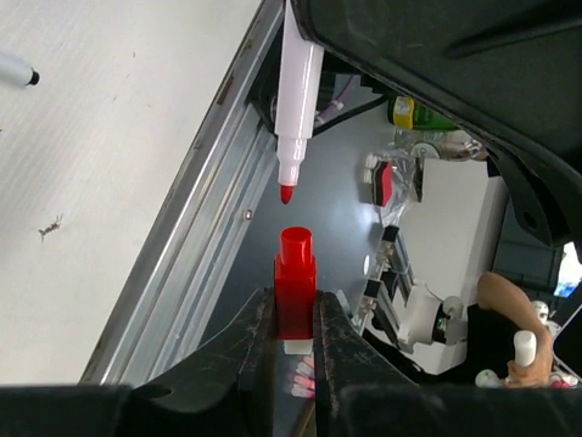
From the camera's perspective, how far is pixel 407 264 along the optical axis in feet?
3.27

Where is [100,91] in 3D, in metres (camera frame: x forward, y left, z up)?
(0.279, 0.108, 0.072)

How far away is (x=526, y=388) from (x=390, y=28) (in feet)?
0.29

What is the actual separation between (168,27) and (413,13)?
25.1 cm

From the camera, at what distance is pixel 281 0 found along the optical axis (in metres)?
0.43

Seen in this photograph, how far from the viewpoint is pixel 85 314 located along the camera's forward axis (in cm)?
29.6

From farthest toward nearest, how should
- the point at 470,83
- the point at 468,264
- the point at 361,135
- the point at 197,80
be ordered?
1. the point at 468,264
2. the point at 361,135
3. the point at 197,80
4. the point at 470,83

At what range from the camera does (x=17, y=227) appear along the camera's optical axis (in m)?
0.25

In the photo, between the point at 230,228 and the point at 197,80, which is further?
the point at 230,228

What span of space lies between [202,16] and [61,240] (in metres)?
0.18

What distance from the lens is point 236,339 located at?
9.9 centimetres

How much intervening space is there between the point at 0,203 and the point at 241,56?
8.78 inches

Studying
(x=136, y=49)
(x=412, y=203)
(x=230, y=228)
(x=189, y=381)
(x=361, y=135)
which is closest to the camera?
(x=189, y=381)

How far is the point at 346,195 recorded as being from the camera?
669 mm

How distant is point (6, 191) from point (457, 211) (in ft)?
8.22

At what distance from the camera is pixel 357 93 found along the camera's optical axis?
0.62 m

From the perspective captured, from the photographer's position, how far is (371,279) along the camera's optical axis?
2.795 ft

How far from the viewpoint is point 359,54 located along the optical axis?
0.341ft

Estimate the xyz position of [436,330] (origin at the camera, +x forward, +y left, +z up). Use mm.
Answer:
(1064, -334, -257)

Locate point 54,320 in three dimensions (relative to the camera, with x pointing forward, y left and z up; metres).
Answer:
(0.276, 0.136, -0.059)

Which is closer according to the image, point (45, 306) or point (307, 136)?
point (307, 136)

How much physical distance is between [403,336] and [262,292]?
100.4cm

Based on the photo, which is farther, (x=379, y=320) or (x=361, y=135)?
(x=379, y=320)
